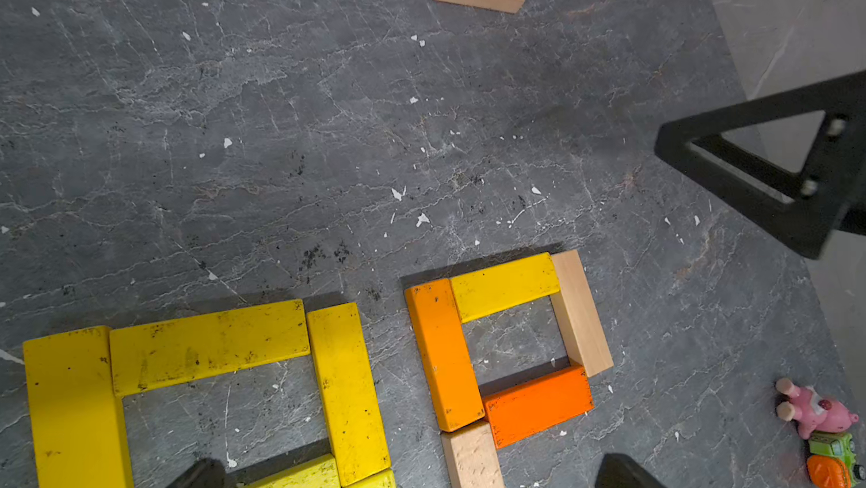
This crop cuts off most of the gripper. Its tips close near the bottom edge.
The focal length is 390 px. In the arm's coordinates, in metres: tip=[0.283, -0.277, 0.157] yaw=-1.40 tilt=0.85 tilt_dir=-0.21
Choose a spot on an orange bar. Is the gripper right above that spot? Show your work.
Orange bar: at (431, 301)
Going straight down, the gripper lands at: (317, 436)
Error right in the image ~ 0.066 m
Error up in the image ~ 0.074 m
Image right, in the arm's axes = (cos(yaw), sin(yaw)) = (cos(-1.40), sin(-1.40)) = (0.170, -0.985)
Image up, in the arm's axes = (-sin(yaw), cos(yaw)) = (0.985, 0.170)
Move = error right * image right + error up * image up = 0.066 * (0.170, -0.985) + 0.074 * (0.985, 0.170) = (0.084, -0.052) m
Target = tip + move = (0.283, -0.277) + (0.084, -0.052) = (0.367, -0.329) m
Distance to move = sqrt(0.084**2 + (-0.052)**2) = 0.099 m
Lined up (within 0.02 m)? 0.099 >= 0.02, so no
